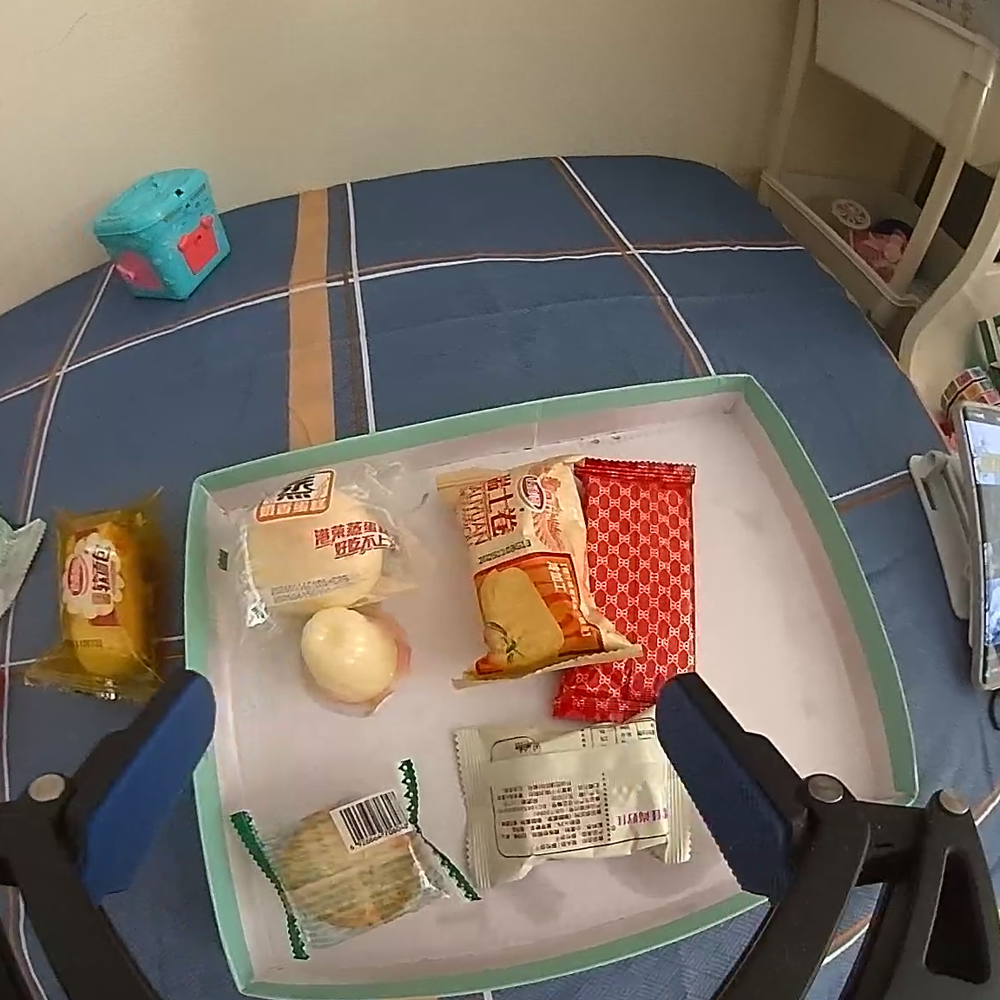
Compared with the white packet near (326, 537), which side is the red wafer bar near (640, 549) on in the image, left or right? right
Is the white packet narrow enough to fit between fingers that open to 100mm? yes
